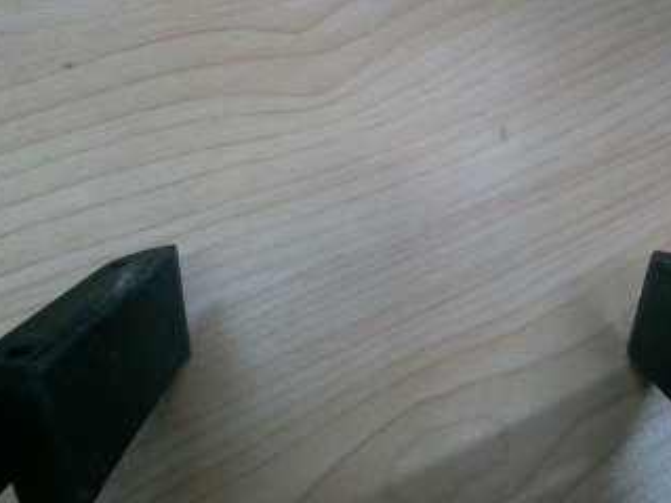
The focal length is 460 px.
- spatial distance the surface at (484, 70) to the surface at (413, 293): 7.1 centimeters.
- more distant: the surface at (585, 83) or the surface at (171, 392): The surface at (585, 83).
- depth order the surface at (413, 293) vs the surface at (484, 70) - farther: The surface at (484, 70).
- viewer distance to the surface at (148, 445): 9.1 centimeters.
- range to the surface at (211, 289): 10.4 centimeters.
